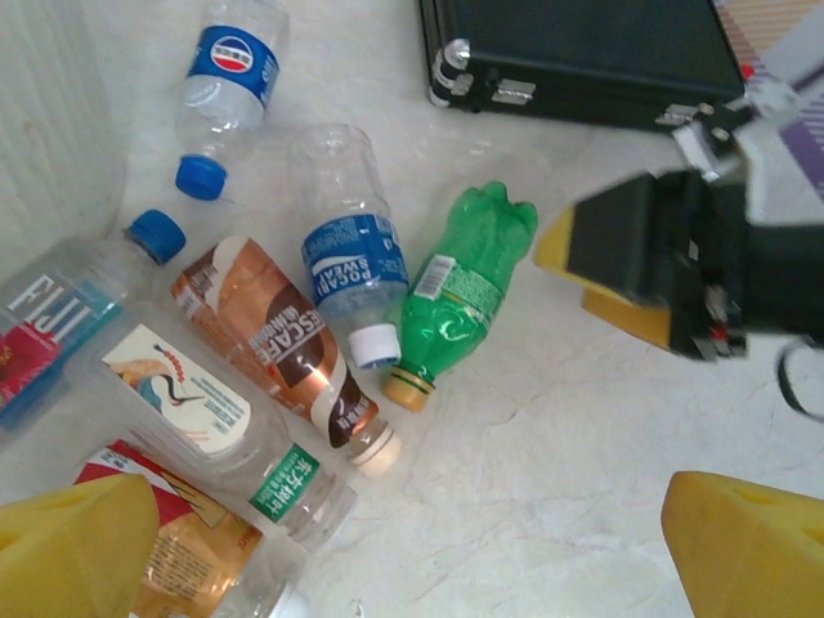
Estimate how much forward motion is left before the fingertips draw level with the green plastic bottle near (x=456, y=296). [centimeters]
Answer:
Approx. 22.0 cm.
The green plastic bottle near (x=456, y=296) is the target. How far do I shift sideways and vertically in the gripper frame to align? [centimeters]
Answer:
Shift 3.2 cm to the right and 5.8 cm down.
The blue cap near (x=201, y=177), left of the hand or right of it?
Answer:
Left, that's it.
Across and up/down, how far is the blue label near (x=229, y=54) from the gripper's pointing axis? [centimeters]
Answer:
The sideways and vertical offset from the gripper's axis to the blue label near (x=229, y=54) is 11.7 cm to the left and 7.9 cm up.
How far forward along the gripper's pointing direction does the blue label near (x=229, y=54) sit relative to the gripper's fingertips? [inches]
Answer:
Around 12.2 in to go.
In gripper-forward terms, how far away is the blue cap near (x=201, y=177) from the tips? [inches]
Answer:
Something like 10.6 in.
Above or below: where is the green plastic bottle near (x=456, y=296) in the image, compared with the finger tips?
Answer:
In the image, the green plastic bottle near (x=456, y=296) is above the finger tips.
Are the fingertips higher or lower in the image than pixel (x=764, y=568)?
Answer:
The fingertips are higher in the image.
